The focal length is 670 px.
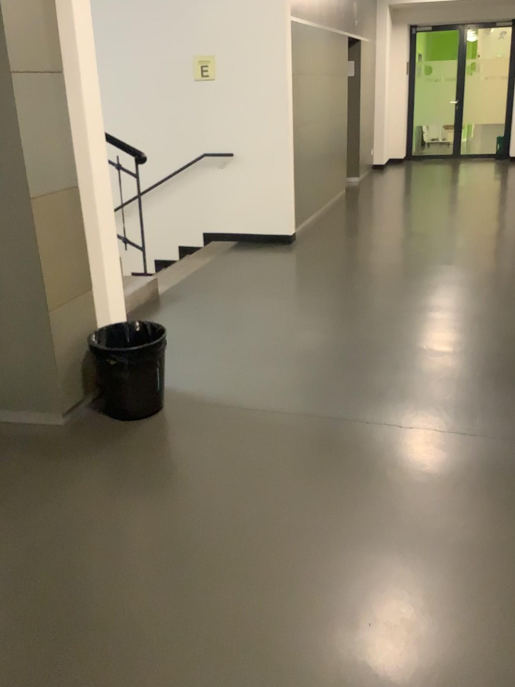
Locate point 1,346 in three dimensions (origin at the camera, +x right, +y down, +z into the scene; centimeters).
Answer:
(-119, 2, 314)

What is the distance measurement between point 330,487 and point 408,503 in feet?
1.01

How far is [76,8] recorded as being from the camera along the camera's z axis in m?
2.92

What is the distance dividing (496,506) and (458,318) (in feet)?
6.82

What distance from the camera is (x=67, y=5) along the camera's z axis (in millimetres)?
2887

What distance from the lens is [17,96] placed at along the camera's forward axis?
269cm

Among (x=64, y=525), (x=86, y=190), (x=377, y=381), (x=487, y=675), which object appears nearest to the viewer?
(x=487, y=675)

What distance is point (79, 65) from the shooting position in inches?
118

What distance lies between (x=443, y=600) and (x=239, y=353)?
218 cm

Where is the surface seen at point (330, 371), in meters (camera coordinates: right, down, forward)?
(0.40, 0.16, 3.71)

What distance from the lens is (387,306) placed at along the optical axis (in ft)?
15.3

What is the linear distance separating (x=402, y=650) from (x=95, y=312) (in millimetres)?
2171

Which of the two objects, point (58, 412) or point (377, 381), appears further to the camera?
point (377, 381)

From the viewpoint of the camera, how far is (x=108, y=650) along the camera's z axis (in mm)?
1937

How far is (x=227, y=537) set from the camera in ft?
7.85

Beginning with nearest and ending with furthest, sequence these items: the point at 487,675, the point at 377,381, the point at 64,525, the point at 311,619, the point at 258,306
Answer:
the point at 487,675 → the point at 311,619 → the point at 64,525 → the point at 377,381 → the point at 258,306

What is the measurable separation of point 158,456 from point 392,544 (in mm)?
1103

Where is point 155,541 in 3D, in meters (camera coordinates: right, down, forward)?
(-0.36, 0.69, 2.39)

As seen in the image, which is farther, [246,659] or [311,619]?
[311,619]

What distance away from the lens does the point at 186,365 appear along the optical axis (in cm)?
386

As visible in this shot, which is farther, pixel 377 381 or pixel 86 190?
pixel 377 381

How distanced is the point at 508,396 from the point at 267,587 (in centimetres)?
177

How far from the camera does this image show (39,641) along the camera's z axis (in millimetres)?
1978
